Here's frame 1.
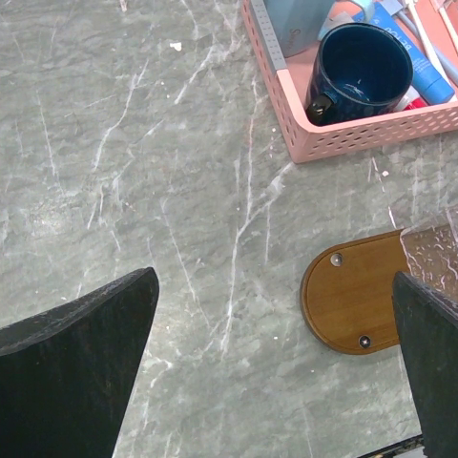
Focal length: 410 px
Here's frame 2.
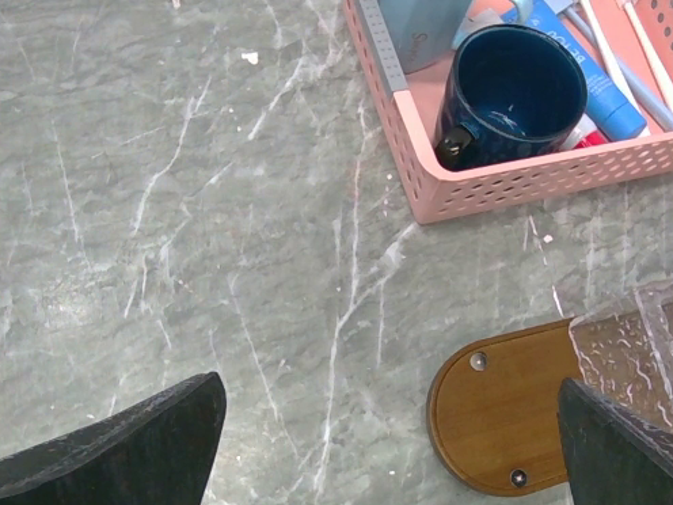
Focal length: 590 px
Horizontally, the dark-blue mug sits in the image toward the right.
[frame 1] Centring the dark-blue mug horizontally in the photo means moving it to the left.
